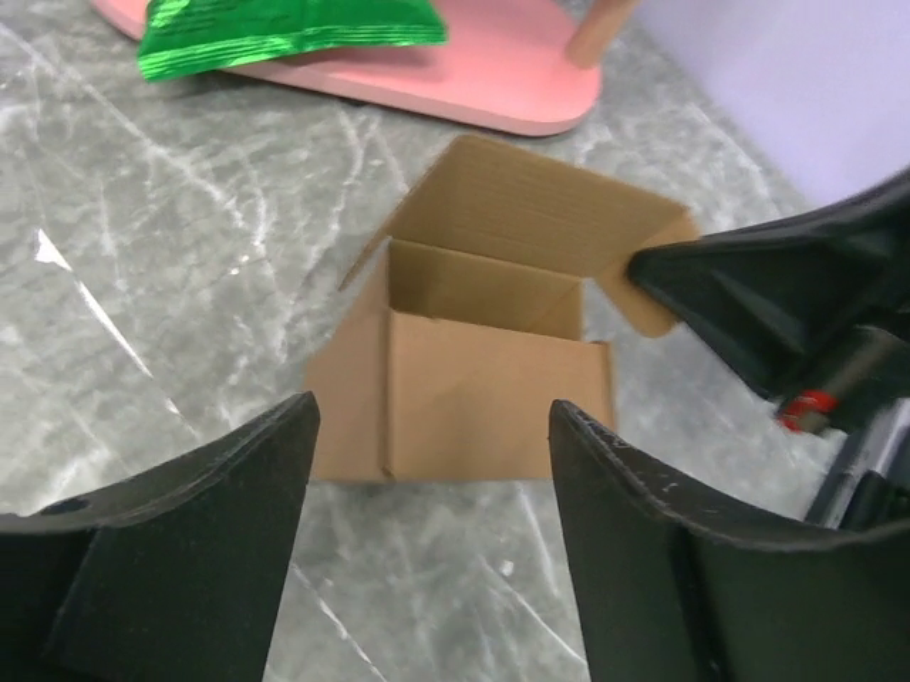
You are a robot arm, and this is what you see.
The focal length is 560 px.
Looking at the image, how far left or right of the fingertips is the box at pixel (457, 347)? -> right by 0.007 m
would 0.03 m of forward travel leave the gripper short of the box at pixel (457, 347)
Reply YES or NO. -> YES
